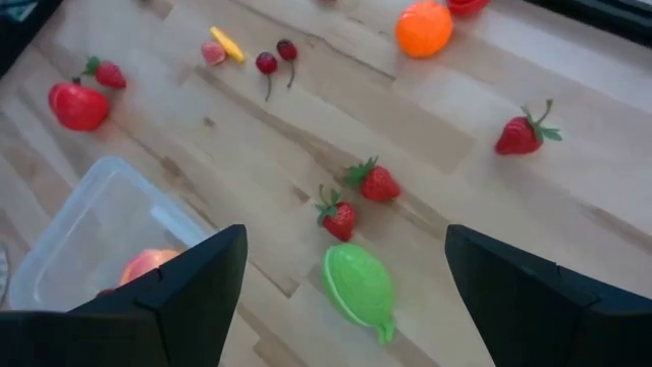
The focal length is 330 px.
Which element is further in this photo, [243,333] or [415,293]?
[243,333]

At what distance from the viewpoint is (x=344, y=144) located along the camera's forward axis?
328mm

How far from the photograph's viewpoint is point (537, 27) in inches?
11.98

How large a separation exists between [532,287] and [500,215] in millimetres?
230

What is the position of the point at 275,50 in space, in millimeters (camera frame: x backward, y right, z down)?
(-377, -56, -150)

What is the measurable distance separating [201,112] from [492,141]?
31.0 cm

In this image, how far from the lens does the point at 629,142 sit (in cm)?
26.4

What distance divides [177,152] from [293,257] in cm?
18.7

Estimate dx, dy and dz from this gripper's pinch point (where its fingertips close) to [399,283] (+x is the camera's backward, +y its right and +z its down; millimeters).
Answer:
(-176, 54, 69)

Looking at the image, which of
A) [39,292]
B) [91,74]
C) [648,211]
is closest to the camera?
[648,211]

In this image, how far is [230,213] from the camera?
344mm

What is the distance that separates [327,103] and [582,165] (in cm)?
23.1

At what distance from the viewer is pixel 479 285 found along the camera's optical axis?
89 millimetres

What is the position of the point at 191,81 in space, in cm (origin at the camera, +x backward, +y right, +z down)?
(-40.0, -16.2, -12.2)

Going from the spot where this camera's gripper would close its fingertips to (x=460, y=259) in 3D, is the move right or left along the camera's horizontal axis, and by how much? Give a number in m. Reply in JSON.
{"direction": "right", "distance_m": 0.030}

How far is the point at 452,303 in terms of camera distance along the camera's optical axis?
0.271 metres

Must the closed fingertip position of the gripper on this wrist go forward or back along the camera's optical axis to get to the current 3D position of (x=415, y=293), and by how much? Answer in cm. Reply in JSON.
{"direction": "forward", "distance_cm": 17.1}

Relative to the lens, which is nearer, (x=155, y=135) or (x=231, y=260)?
(x=231, y=260)

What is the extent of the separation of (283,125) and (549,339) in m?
0.312

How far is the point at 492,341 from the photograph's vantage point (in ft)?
0.278

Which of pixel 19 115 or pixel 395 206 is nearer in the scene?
pixel 395 206

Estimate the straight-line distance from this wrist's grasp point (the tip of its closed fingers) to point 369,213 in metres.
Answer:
0.199

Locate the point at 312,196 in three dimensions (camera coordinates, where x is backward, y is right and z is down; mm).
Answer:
(-325, -12, 14)

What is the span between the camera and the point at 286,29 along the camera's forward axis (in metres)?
0.380

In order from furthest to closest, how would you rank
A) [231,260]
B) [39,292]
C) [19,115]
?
[19,115] > [39,292] > [231,260]

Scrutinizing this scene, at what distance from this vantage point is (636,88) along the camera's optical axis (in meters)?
0.271

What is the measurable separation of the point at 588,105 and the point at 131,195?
46.6 centimetres
